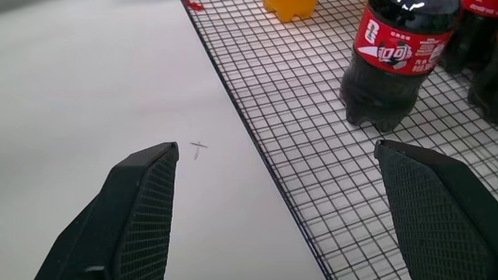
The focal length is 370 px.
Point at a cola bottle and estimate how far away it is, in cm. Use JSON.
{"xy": [412, 10], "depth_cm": 23.7}
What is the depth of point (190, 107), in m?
0.310
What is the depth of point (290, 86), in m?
0.338
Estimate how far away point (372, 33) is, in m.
0.258
